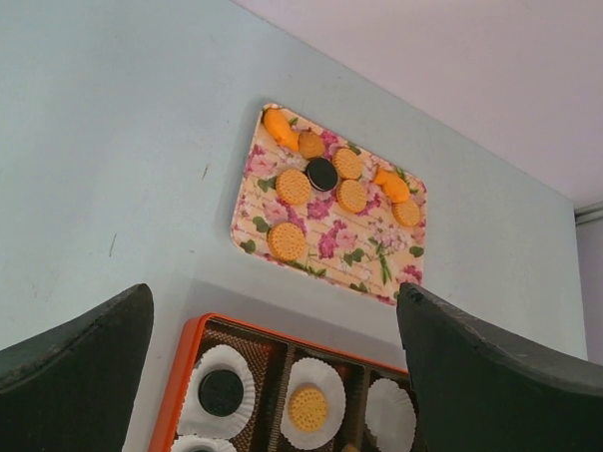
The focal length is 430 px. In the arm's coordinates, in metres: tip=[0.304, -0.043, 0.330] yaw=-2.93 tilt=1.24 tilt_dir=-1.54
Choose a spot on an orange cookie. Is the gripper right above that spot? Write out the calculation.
Orange cookie: pixel (293, 182)
Going straight down, the gripper lands at: (122, 350)
Error right in the image ≈ 0.185 m
Error up in the image ≈ 0.215 m
Image right, in the arm's axes = (cos(yaw), sin(yaw)) = (cos(-2.93), sin(-2.93)) = (-0.978, -0.210)
Image up, in the arm's axes = (-sin(yaw), cos(yaw)) = (0.210, -0.978)
Move = error right × image right + error up × image up = 0.185 × (-0.978, -0.210) + 0.215 × (0.210, -0.978) = (-0.136, -0.249) m
Goal = tip + move = (0.304, -0.043) + (-0.136, -0.249) = (0.168, -0.292) m
Length of the move = √((-0.136)² + (-0.249)²) = 0.284 m
Lined up (within 0.02 m)? 0.284 ≥ 0.02, so no
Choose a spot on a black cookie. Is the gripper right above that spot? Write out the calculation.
Black cookie: pixel (222, 388)
Going straight down, the gripper lands at: (122, 350)
Error right in the image ≈ 0.101 m
Error up in the image ≈ -0.036 m
Image right, in the arm's axes = (cos(yaw), sin(yaw)) = (cos(-2.93), sin(-2.93)) = (-0.978, -0.210)
Image up, in the arm's axes = (-sin(yaw), cos(yaw)) = (0.210, -0.978)
Move = error right × image right + error up × image up = 0.101 × (-0.978, -0.210) + (-0.036) × (0.210, -0.978) = (-0.106, 0.014) m
Goal = tip + move = (0.304, -0.043) + (-0.106, 0.014) = (0.198, -0.029) m
Length of the move = √((-0.106)² + 0.014²) = 0.107 m
Lined up (within 0.02 m)? 0.107 ≥ 0.02, so no
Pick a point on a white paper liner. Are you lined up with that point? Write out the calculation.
White paper liner: pixel (312, 373)
Going straight down, the gripper lands at: (122, 350)
Error right in the image ≈ 0.212 m
Error up in the image ≈ -0.021 m
Image right, in the arm's axes = (cos(yaw), sin(yaw)) = (cos(-2.93), sin(-2.93)) = (-0.978, -0.210)
Image up, in the arm's axes = (-sin(yaw), cos(yaw)) = (0.210, -0.978)
Move = error right × image right + error up × image up = 0.212 × (-0.978, -0.210) + (-0.021) × (0.210, -0.978) = (-0.212, -0.024) m
Goal = tip + move = (0.304, -0.043) + (-0.212, -0.024) = (0.092, -0.067) m
Length of the move = √((-0.212)² + (-0.024)²) = 0.213 m
Lined up (within 0.02 m)? 0.213 ≥ 0.02, so no
